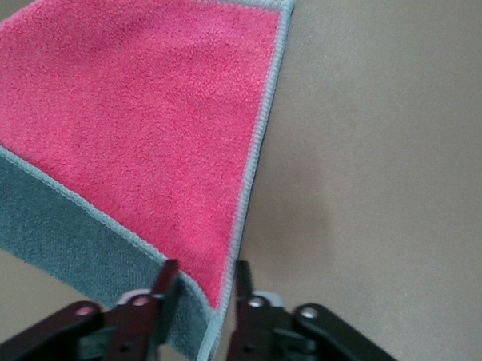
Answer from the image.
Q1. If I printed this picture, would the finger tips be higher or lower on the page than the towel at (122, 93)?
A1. lower

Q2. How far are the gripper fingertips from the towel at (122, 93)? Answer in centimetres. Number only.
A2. 11.9

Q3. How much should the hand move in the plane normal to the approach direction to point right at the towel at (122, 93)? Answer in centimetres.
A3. left by 5.1, up by 10.3

